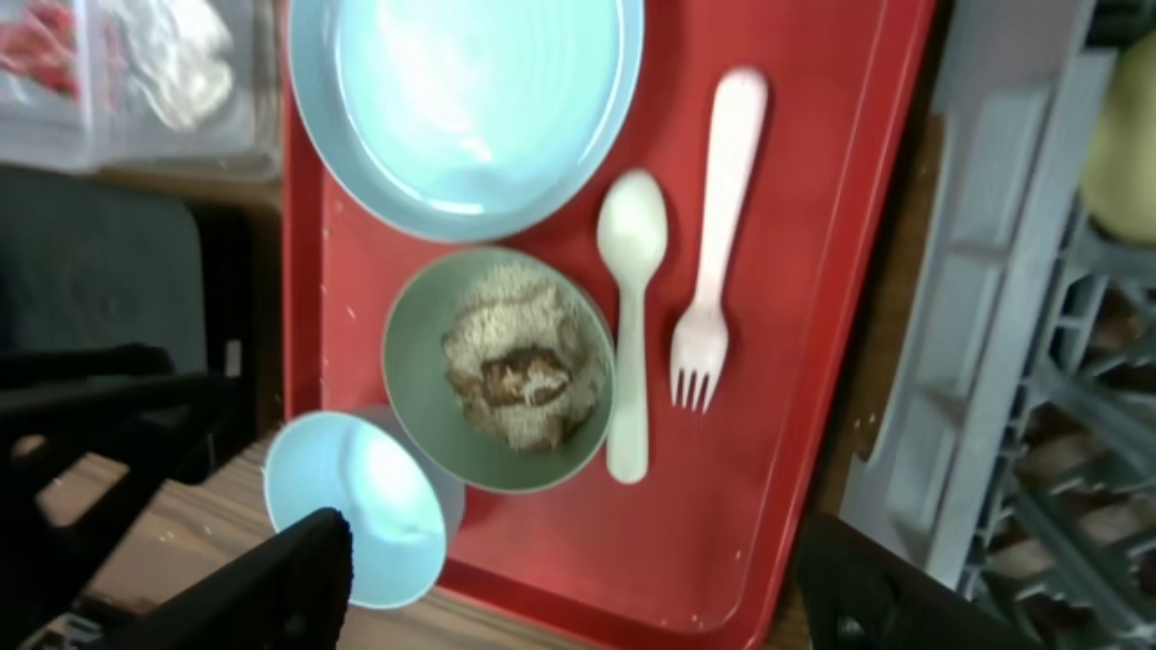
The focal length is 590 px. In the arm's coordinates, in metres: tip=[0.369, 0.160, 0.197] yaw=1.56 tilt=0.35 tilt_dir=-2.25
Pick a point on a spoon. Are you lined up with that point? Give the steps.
Spoon: at (633, 219)
Spot straight below the gripper: (687, 312)
Offset right in the picture ≈ -0.027 m
Offset up in the picture ≈ 0.044 m
Picture right, in the arm's axes = (cos(yaw), sin(yaw)) = (cos(1.56), sin(1.56)) = (0.011, 1.000)
Picture up, in the arm's axes = (-sin(yaw), cos(yaw)) = (-1.000, 0.011)
Move = offset right × picture right + offset up × picture up = -0.027 × (0.011, 1.000) + 0.044 × (-1.000, 0.011) = (-0.044, -0.027) m
New position = tip + move = (0.369, 0.160) + (-0.044, -0.027) = (0.325, 0.133) m
Length of the move = √((-0.044)² + (-0.027)²) = 0.052 m
Lined up (within 0.02 m)? 0.052 ≥ 0.02, so no
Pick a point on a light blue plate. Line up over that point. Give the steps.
Light blue plate: at (463, 92)
Spot straight below the gripper: (687, 312)
Offset right in the picture ≈ -0.117 m
Offset up in the picture ≈ 0.105 m
Picture right, in the arm's axes = (cos(yaw), sin(yaw)) = (cos(1.56), sin(1.56)) = (0.011, 1.000)
Picture up, in the arm's axes = (-sin(yaw), cos(yaw)) = (-1.000, 0.011)
Move = offset right × picture right + offset up × picture up = -0.117 × (0.011, 1.000) + 0.105 × (-1.000, 0.011) = (-0.106, -0.116) m
New position = tip + move = (0.369, 0.160) + (-0.106, -0.116) = (0.263, 0.044) m
Length of the move = √((-0.106)² + (-0.116)²) = 0.157 m
Lined up already (within 0.02 m)? 0.157 ≥ 0.02, so no
